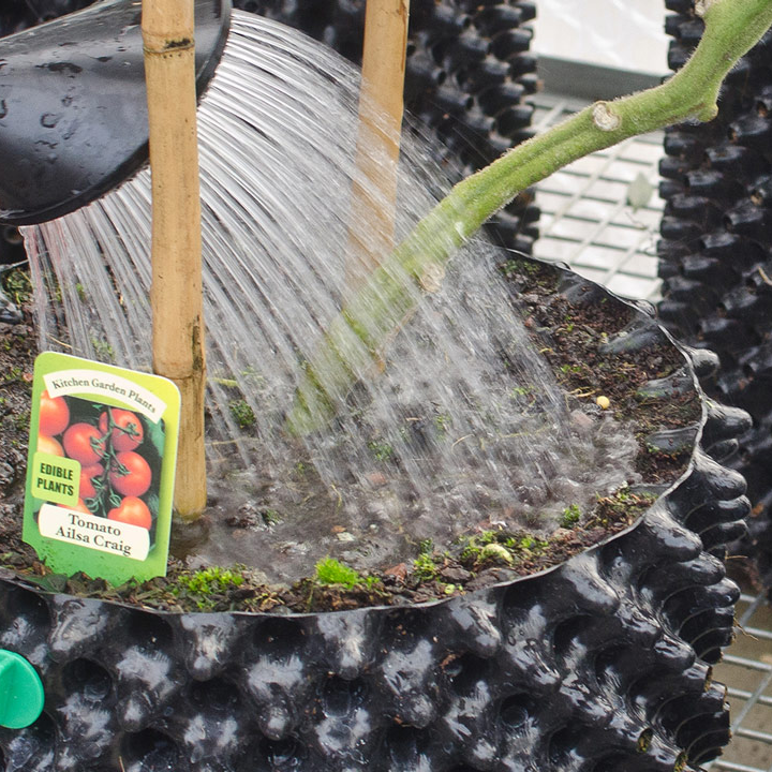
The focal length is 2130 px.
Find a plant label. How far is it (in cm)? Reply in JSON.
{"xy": [99, 468], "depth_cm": 68.1}
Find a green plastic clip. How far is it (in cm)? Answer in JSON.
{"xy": [5, 689], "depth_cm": 67.5}
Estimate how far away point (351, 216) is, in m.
0.776
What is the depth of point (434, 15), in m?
1.002
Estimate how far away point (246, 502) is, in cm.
76.6
